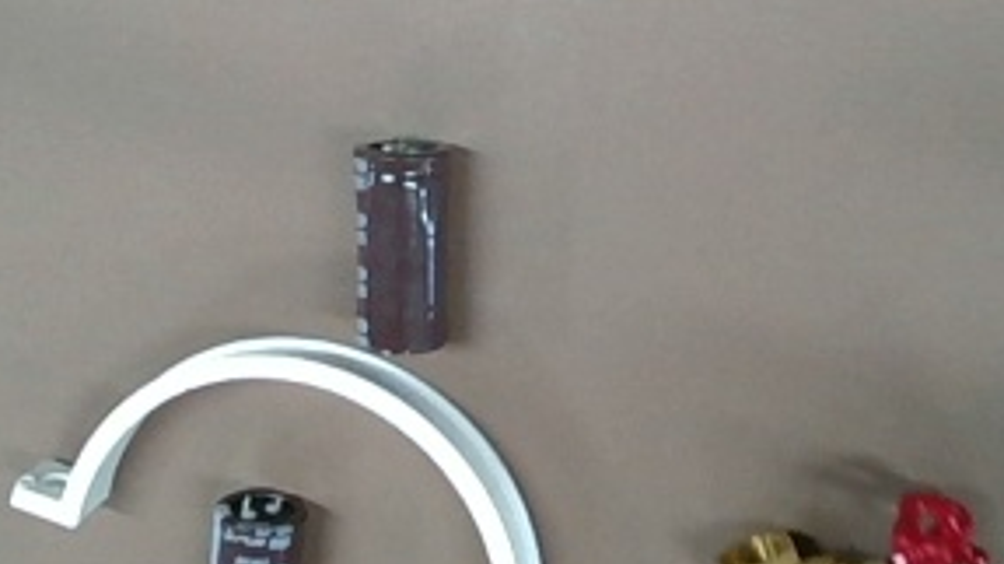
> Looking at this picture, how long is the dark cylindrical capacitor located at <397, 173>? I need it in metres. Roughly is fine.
Approximately 0.06 m.
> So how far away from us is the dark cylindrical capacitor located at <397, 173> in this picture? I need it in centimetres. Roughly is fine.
Approximately 40 cm.
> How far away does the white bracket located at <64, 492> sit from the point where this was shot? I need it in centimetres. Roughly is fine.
Its depth is about 46 cm.
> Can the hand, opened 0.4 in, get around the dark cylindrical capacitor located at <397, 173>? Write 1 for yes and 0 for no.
0
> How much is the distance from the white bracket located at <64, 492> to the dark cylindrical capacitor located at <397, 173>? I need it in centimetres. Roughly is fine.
Estimated: 17 cm.
